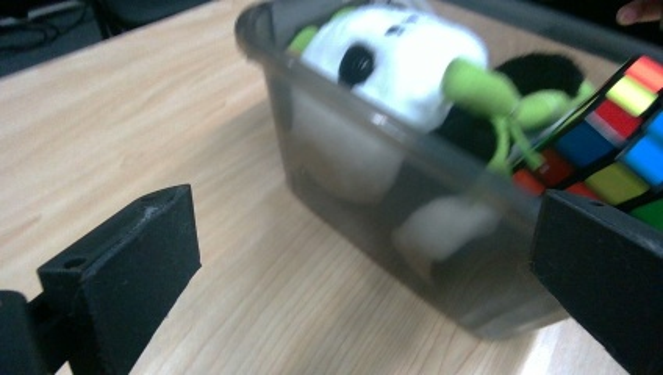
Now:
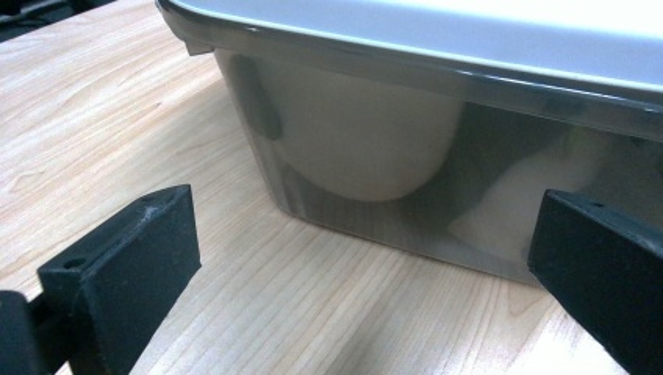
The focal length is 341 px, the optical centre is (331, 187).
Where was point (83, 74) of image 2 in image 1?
[158, 77]
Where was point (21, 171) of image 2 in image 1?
[125, 151]
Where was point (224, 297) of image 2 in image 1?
[297, 244]
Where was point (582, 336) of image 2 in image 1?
hidden
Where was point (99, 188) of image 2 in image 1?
[189, 165]
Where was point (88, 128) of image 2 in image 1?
[171, 120]
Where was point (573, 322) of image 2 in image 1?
hidden
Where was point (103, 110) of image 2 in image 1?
[181, 106]
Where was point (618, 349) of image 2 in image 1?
on the gripper
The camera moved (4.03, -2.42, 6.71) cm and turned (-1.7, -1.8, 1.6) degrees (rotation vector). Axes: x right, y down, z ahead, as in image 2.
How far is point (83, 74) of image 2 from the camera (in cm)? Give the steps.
In image 1: (158, 77)
Lens distortion: small
With the camera's turn undone = (158, 77) rotated by (1.7, 1.8, -1.6) degrees = (167, 72)
Shift in x = 167 - 83 = 84 px
Pixels from centre = 167 - 331 = -164 px
Depth = (focal length * move right - pixels from centre * move ahead) / shift = (341 * 4.03 - (-164) * 6.71) / 84 = (1374.23 - (-1100.44)) / 84 = 2474.67 / 84 = 29.5 cm
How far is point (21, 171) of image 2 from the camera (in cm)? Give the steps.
In image 1: (125, 151)
Lens distortion: small
With the camera's turn undone = (125, 151) rotated by (1.7, 1.8, -1.6) degrees = (138, 147)
Shift in x = 138 - 21 = 117 px
Pixels from centre = 138 - 331 = -193 px
Depth = (focal length * move right - pixels from centre * move ahead) / shift = (341 * 4.03 - (-193) * 6.71) / 117 = (1374.23 - (-1295.03)) / 117 = 2669.26 / 117 = 22.8 cm
